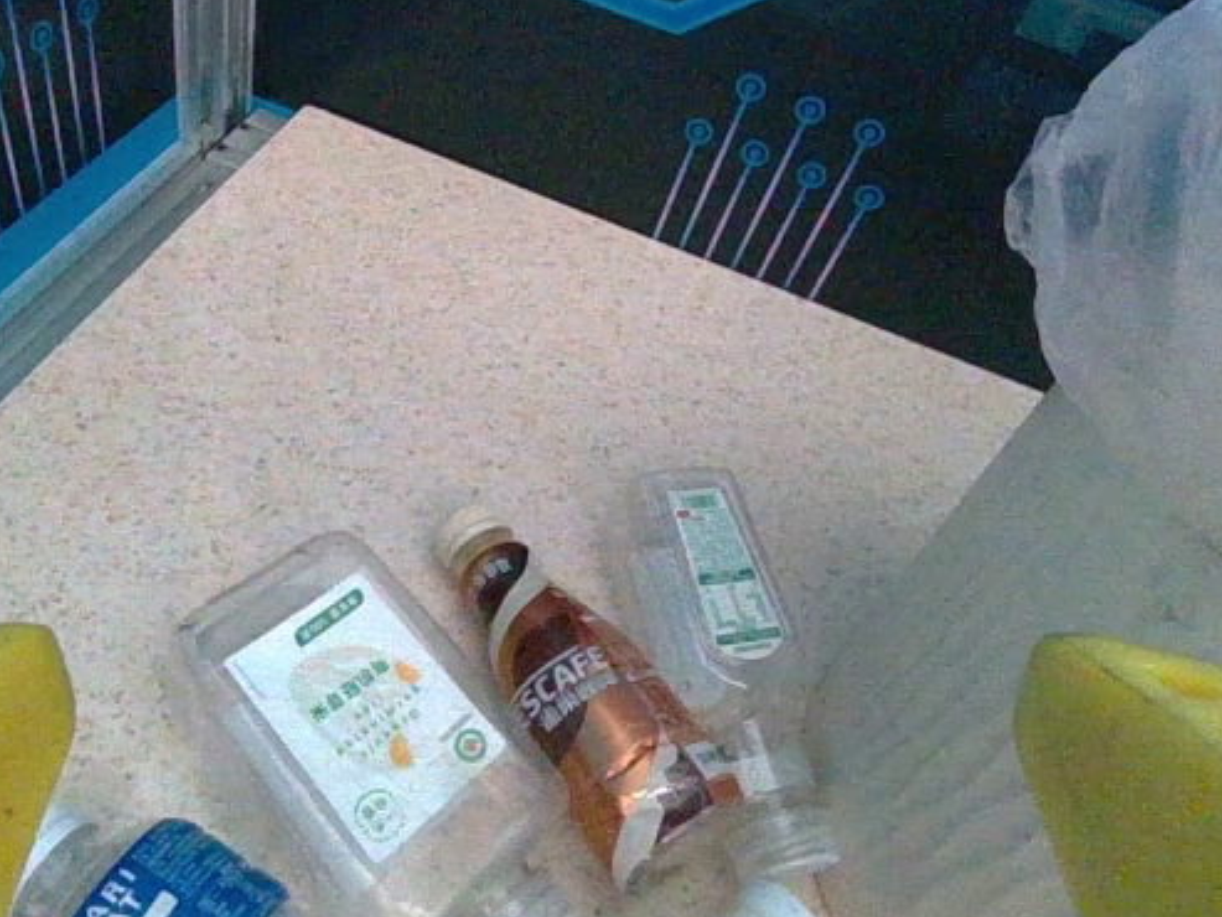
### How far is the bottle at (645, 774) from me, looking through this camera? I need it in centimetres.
33.5

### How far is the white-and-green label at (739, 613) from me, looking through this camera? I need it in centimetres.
39.1

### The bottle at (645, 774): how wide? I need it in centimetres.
5.1

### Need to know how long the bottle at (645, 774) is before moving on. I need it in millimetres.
161

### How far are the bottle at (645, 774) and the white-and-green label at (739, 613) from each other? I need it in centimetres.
8.2

